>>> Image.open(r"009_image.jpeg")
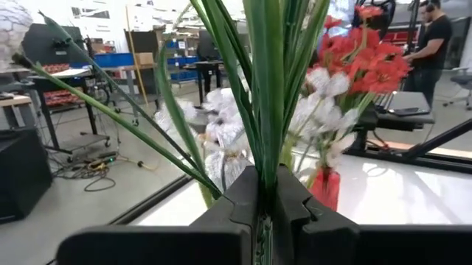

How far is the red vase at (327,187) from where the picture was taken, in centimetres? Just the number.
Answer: 41
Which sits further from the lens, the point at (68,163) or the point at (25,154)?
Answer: point at (68,163)
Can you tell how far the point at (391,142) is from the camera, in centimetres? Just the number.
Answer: 83
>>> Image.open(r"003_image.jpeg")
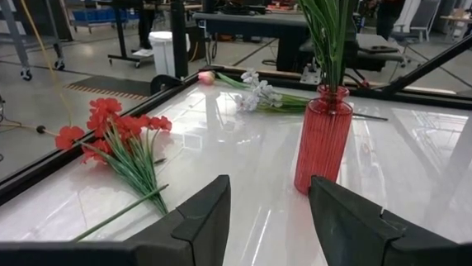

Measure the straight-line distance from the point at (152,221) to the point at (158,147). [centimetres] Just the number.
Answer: 16
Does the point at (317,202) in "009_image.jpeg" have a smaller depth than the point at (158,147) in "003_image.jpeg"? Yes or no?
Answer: Yes.
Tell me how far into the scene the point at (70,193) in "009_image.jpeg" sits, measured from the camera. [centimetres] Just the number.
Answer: 231
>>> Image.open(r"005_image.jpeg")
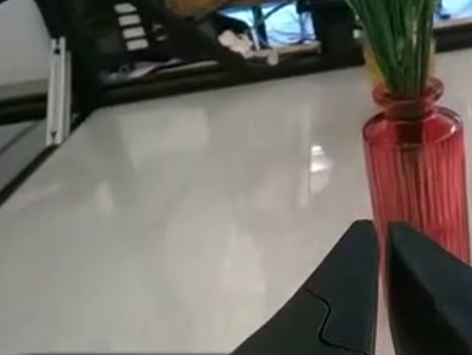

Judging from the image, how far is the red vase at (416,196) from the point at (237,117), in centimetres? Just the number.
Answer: 42
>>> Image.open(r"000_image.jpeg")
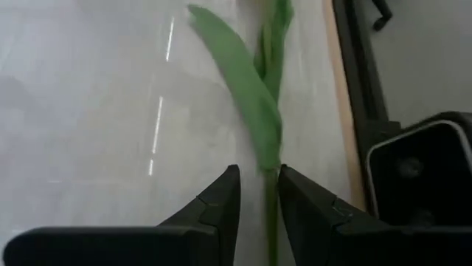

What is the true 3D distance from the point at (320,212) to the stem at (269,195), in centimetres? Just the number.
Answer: 5
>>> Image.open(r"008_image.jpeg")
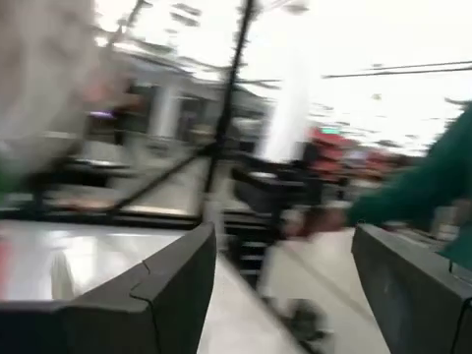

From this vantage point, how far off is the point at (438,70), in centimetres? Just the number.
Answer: 385
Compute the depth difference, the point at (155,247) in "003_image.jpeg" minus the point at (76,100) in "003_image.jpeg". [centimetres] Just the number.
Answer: -304
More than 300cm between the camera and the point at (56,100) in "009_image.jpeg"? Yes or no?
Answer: Yes.
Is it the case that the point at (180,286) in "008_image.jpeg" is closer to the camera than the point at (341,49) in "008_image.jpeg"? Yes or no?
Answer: Yes.
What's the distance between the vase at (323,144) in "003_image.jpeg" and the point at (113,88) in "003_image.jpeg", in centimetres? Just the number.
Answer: 360
